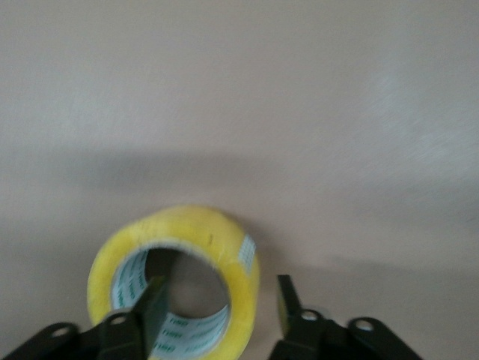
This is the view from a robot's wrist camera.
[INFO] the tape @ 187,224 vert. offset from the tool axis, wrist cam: 3.4 centimetres up
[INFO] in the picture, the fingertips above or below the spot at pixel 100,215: below
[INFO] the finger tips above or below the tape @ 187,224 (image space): below
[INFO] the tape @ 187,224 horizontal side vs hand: left
